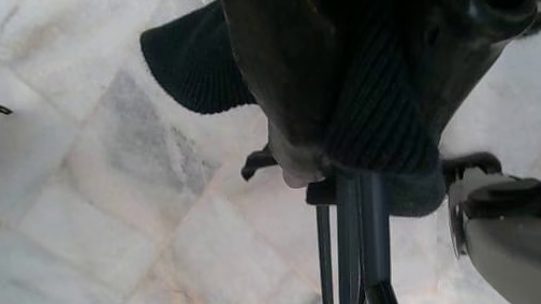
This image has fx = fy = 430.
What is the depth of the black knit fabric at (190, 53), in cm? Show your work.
Actual span ≈ 2.6 cm
Edge pixels: (178, 19), (211, 113)
Span in the image = √((211 - 178)² + (113 - 19)²) = 100 px
Depth = focal length · actual span / span in the image = 430 · 2.6 / 100 = 11.2 cm
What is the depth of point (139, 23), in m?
0.730
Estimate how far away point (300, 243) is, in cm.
81.2
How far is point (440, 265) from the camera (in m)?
0.792
